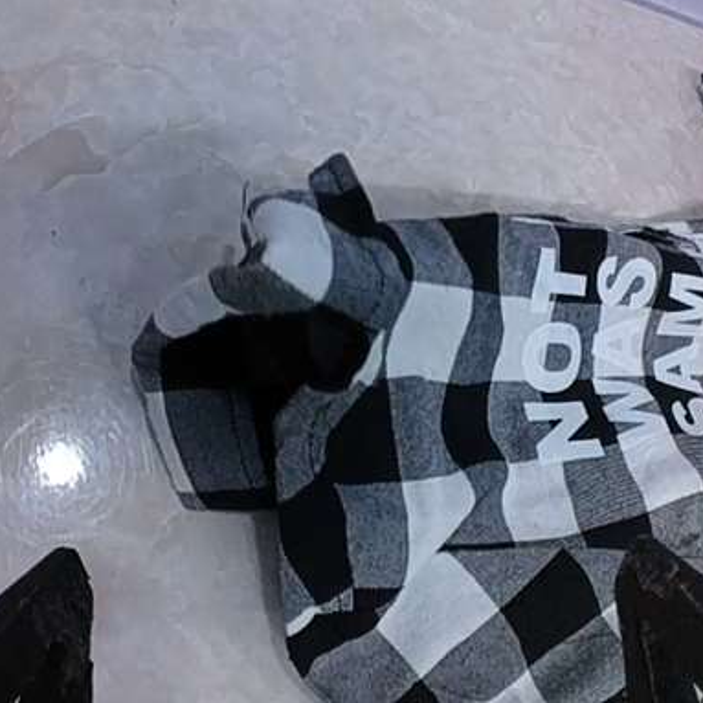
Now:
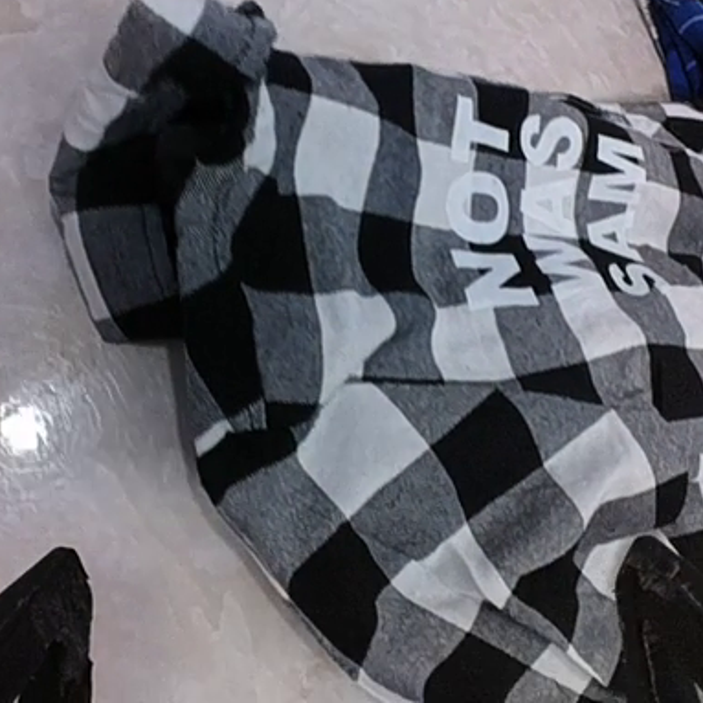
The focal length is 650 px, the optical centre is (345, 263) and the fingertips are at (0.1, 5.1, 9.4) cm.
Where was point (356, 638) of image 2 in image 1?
out of view
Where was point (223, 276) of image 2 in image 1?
[317, 477]
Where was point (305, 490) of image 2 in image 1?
[383, 653]
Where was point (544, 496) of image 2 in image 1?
[600, 644]
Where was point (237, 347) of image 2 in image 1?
[329, 542]
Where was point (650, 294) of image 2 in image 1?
out of view
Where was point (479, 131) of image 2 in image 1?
[560, 281]
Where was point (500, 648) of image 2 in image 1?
out of view
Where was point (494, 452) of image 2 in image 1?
[557, 609]
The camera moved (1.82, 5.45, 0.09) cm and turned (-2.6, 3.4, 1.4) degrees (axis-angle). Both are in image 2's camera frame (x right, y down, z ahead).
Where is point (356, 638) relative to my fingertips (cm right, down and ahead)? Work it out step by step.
Match in image 1: out of view, so can't triangulate
Estimated depth ≈ 20.4 cm
Right of the camera ≈ 0.4 cm
Down from the camera ≈ 13.3 cm
Offset = (right, down, depth) - fingertips = (0.4, 13.3, 20.4) - (0.1, 5.1, 9.4) = (0.3, 8.2, 11.0) cm
Would closing now pinch that exact spot? no
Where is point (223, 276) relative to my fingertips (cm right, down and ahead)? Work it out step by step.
Match in image 1: (317, 477)
Lens distortion: small
With the camera's turn undone = (317, 477) rotated by (2.6, -3.4, -1.4) degrees = (284, 447)
Shift in y = 447 - 276 = 171 px
Pixels from centre = 447 - 263 = 184 px
Depth = (focal length × move down - pixels from centre × move ahead) / shift = (650 × 5.45 - 184 × 0.09) / 171 = (3542.5 - 16.56) / 171 = 3525.94 / 171 = 20.6 cm
Right of the camera = (x - centre x) × depth / focal length = (223 - 345) × 20.6 / 650 = -3.9 cm
Down from the camera = (y - centre y) × depth / focal length = (276 - 263) × 20.6 / 650 = 0.4 cm
Offset = (right, down, depth) - fingertips = (-3.9, 0.4, 20.6) - (0.1, 5.1, 9.4) = (-4.0, -4.7, 11.2) cm
Would closing now pinch that exact spot? no
